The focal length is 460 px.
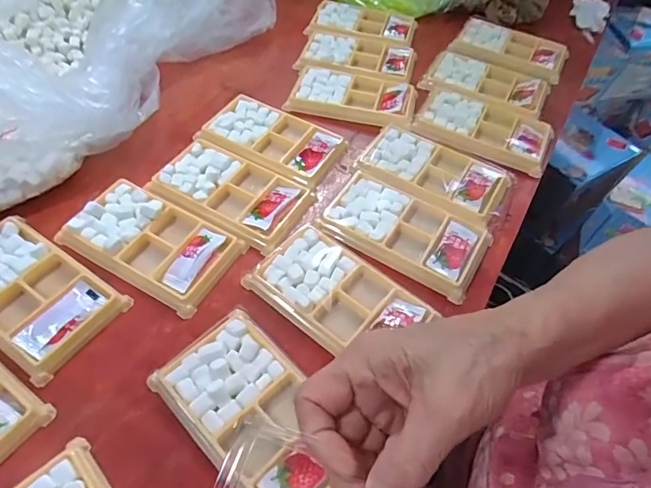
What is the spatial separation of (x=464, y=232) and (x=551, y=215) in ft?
1.49

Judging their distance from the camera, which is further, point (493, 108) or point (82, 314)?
point (493, 108)

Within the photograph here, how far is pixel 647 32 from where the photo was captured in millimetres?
949

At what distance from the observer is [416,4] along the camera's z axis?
60.4cm

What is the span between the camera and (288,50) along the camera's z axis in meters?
0.57

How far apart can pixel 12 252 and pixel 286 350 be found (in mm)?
226

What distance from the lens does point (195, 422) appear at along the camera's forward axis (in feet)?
0.96

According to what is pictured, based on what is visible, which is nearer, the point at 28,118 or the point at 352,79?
the point at 28,118

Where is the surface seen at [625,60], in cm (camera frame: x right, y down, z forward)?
(59.0, -36.3, 92.9)

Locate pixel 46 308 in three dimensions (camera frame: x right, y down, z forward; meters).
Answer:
(-0.200, 0.046, 0.325)

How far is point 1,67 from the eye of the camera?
1.221 feet

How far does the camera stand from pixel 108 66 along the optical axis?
1.437 ft

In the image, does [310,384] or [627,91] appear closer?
[310,384]

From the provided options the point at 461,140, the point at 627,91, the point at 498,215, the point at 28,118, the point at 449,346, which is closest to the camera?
the point at 449,346

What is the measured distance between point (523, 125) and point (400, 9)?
0.799ft

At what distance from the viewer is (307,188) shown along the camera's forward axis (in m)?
0.42

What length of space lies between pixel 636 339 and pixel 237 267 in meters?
0.28

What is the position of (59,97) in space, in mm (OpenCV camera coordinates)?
(-228, -126, 385)

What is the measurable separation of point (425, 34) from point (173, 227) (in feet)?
1.49

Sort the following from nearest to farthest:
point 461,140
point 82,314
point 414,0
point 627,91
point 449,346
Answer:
point 449,346, point 82,314, point 461,140, point 414,0, point 627,91

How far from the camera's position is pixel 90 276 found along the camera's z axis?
349 millimetres

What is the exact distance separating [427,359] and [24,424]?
0.829ft

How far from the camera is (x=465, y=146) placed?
47.9 cm
